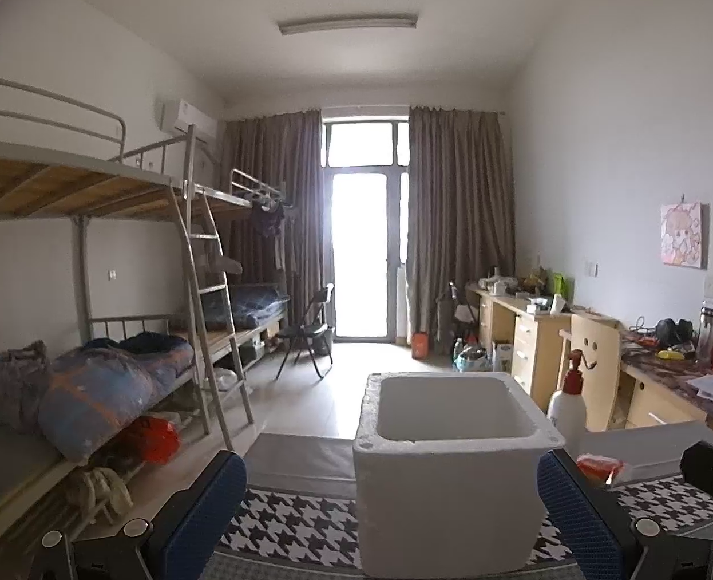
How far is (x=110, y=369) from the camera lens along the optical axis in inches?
41.67

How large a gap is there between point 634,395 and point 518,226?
114.65 inches

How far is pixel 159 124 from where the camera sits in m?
2.656

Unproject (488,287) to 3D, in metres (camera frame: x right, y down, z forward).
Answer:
(1.129, -0.046, 2.899)

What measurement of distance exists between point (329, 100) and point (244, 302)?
7.950 feet

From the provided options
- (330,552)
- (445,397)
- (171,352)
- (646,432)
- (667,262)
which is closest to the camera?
(330,552)

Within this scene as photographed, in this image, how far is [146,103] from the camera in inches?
95.04

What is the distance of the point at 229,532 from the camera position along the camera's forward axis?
1.031 ft

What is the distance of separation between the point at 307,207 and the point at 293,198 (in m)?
0.195

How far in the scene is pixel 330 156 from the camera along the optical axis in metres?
3.881

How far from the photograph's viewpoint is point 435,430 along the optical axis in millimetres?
377

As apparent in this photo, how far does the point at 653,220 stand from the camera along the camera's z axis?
51.22 inches

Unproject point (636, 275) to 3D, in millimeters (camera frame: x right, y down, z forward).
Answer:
(1489, -151, 1471)

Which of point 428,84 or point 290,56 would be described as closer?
point 290,56

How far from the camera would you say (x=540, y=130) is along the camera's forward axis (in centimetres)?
267.0

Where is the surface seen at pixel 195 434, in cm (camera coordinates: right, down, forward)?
(-99.6, 82.2, 184.5)

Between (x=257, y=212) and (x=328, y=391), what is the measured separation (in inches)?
61.66

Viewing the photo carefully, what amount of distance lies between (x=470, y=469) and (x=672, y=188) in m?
1.786

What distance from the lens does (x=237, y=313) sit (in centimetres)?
297.4

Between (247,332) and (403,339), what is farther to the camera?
(403,339)

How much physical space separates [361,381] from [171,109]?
3070 mm

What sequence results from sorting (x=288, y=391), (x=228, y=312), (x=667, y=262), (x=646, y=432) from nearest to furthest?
1. (x=646, y=432)
2. (x=667, y=262)
3. (x=228, y=312)
4. (x=288, y=391)

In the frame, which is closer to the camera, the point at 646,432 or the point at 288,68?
the point at 646,432
